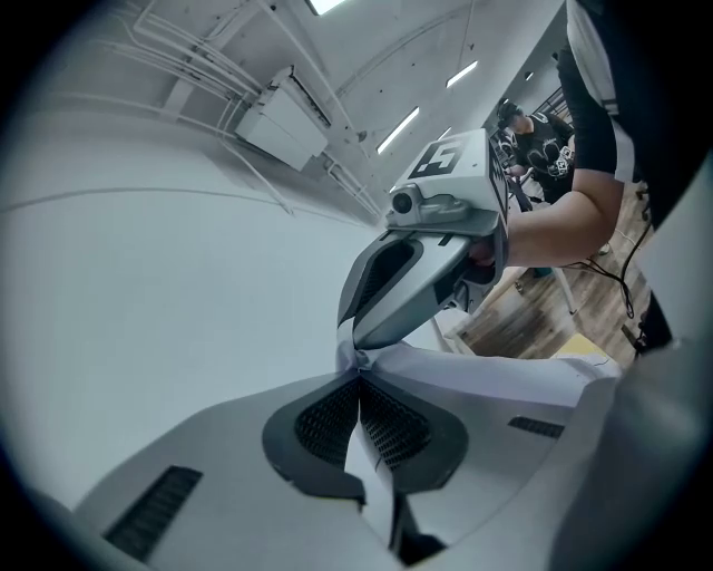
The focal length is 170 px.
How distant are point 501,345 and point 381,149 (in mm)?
3637

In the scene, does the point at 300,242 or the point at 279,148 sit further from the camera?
the point at 279,148

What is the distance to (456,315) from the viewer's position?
111.8 centimetres

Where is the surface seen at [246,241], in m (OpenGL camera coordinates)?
(-0.392, 0.157, -0.525)

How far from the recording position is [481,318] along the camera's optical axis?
1.81 metres

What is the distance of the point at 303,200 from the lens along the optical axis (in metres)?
1.58

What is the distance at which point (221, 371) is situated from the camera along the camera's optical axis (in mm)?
225

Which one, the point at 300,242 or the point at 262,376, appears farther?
the point at 300,242

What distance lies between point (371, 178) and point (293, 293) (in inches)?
219.88

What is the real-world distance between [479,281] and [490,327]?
2.05 m

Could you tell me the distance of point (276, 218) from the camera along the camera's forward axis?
32.71 inches

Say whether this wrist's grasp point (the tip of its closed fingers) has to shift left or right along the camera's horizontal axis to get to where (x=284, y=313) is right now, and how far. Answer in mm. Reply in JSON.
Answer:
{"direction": "left", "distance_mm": 208}

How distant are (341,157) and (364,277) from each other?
426.2 centimetres

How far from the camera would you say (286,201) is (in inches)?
46.20

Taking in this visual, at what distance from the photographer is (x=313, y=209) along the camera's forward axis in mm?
1547

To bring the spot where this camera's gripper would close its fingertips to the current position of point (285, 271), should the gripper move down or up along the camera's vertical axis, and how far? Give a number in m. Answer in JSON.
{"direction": "up", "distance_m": 0.104}

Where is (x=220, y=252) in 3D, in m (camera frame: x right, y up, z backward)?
(-0.396, 0.095, -0.403)

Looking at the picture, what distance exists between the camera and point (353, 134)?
286.2cm

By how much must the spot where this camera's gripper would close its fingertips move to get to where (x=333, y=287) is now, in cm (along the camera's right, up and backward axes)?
(-11.3, 4.6, -63.3)

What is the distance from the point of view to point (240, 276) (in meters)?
0.41

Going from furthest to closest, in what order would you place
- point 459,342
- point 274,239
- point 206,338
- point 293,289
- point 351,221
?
point 351,221
point 459,342
point 274,239
point 293,289
point 206,338

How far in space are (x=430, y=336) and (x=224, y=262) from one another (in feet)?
4.09

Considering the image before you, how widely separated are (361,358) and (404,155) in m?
6.64

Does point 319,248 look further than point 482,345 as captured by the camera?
No

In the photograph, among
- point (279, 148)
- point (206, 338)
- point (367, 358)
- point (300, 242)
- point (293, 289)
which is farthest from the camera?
point (279, 148)

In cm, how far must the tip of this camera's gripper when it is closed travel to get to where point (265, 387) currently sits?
27.4

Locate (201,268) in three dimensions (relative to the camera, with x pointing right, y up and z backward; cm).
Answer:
(-38.2, 4.3, -32.4)
